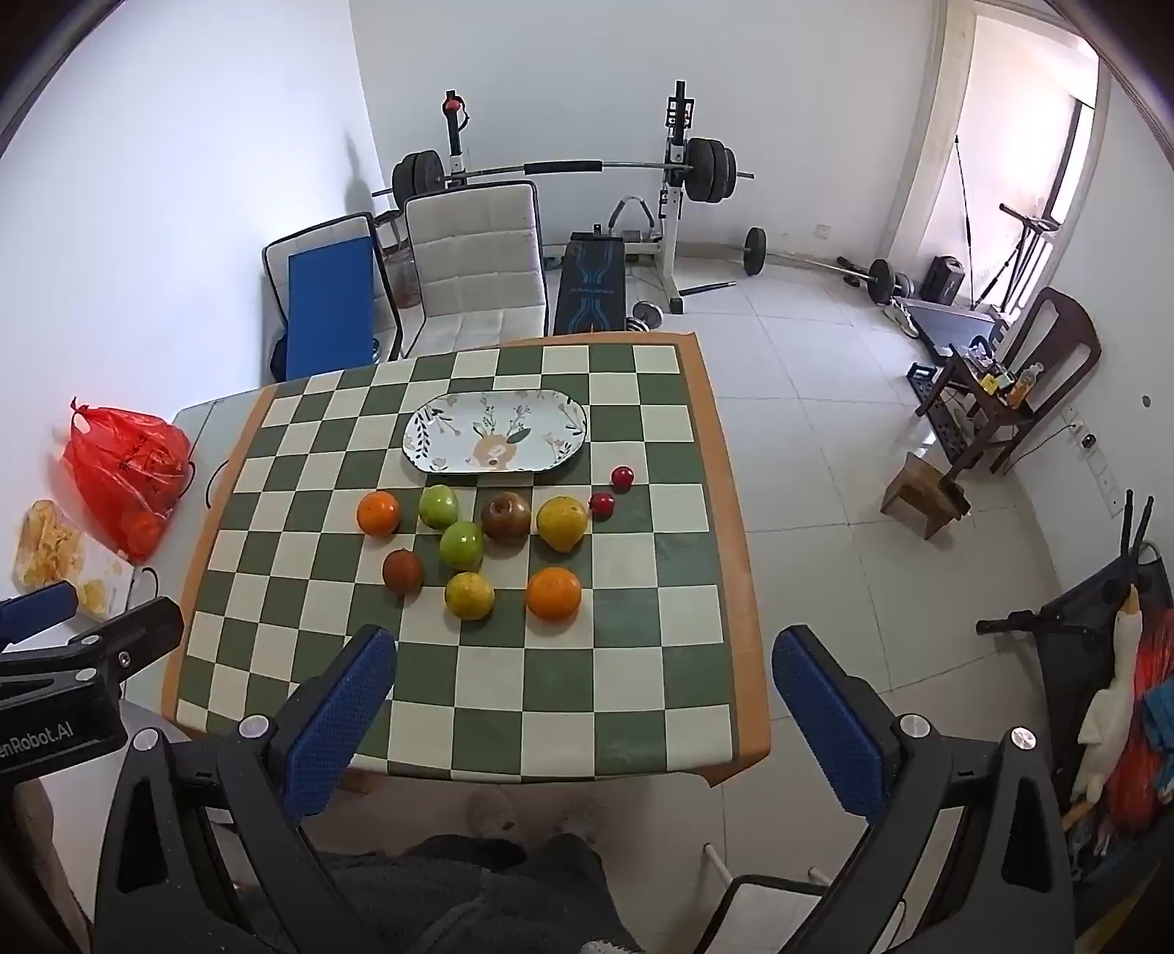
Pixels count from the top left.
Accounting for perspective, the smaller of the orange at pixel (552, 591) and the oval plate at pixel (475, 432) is the orange.
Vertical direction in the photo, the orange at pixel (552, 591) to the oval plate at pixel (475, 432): up.
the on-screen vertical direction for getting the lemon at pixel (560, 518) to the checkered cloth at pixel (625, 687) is down
